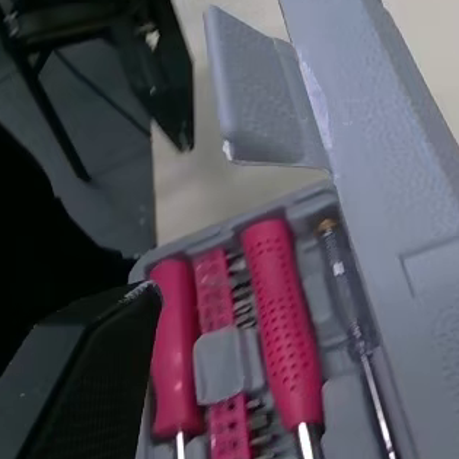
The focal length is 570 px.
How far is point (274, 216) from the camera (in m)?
0.255
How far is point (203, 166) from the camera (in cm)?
35.6
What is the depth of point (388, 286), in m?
0.079
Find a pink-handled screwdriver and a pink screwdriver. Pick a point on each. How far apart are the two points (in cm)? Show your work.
Pink-handled screwdriver: pixel (178, 418), depth ≈ 22.1 cm
Pink screwdriver: pixel (289, 343), depth ≈ 21.8 cm
Gap across the image ≈ 5.3 cm
Depth gap = 22.1 − 21.8 = 0.3 cm
Straight-line distance = √(gap across the image² + depth gap²) = √(5.3² + 0.3²) = 5.3 cm
